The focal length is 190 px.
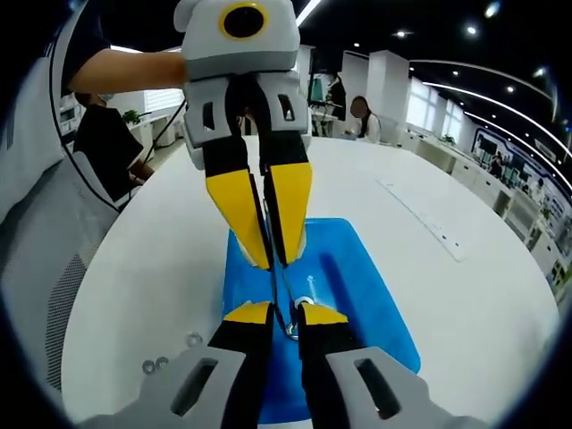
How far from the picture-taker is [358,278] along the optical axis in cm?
16.2

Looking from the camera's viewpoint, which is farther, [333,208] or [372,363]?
[333,208]

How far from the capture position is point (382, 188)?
40.6 cm

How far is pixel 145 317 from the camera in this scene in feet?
0.42

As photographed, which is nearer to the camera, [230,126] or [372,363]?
[372,363]

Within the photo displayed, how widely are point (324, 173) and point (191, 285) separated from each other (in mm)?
371

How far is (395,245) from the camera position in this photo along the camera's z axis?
0.25m

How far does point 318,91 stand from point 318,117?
0.42 meters

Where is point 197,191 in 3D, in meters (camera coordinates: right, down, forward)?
(-0.173, -0.052, 0.331)

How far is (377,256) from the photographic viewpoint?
0.23m

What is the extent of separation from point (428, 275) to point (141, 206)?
48.7 centimetres

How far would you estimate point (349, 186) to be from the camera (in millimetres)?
395

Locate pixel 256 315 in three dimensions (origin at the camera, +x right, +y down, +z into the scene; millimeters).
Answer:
(-16, 50, 87)

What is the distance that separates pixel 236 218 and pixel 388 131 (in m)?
2.79

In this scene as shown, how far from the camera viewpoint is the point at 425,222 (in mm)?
303

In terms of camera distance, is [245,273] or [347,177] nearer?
[245,273]

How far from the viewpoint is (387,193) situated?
0.39m

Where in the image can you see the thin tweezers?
[278, 281]
